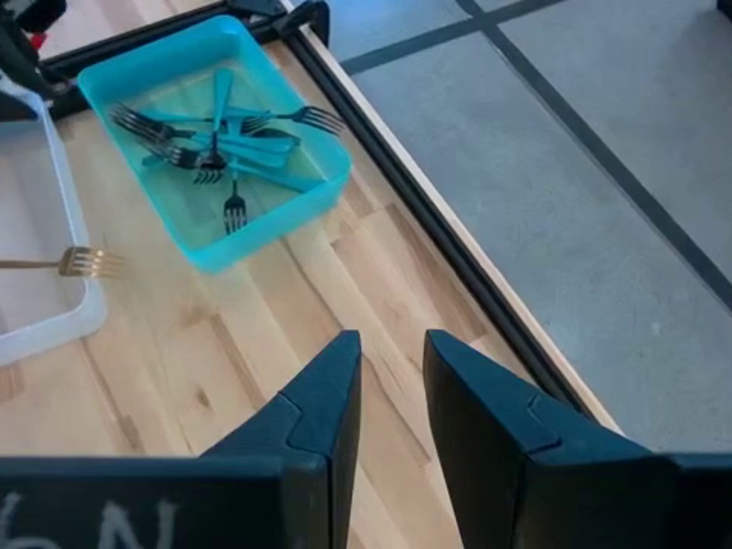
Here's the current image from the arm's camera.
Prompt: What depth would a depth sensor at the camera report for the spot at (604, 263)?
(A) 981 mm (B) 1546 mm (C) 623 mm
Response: B

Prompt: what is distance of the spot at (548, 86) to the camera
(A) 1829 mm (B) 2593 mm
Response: A

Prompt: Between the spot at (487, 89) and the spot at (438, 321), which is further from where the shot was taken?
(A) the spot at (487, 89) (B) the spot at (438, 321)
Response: A

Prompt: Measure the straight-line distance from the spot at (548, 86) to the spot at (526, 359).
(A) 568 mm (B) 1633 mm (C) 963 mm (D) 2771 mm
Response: B

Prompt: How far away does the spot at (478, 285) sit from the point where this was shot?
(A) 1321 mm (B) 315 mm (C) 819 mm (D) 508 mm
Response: D

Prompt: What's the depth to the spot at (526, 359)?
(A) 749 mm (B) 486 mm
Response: B

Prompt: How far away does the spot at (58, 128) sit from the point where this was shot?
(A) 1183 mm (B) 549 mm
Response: B

